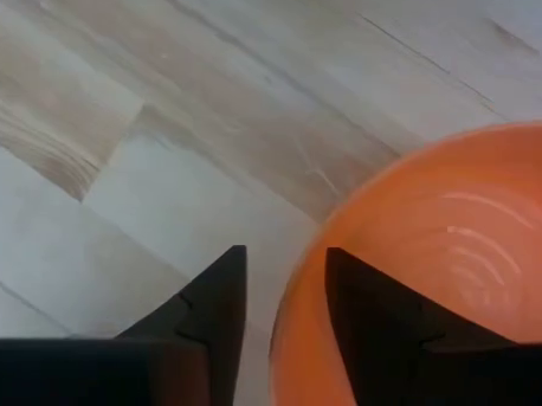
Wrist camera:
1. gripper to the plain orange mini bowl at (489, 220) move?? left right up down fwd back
right by 6.9 cm / up by 0.4 cm / forward by 1.9 cm
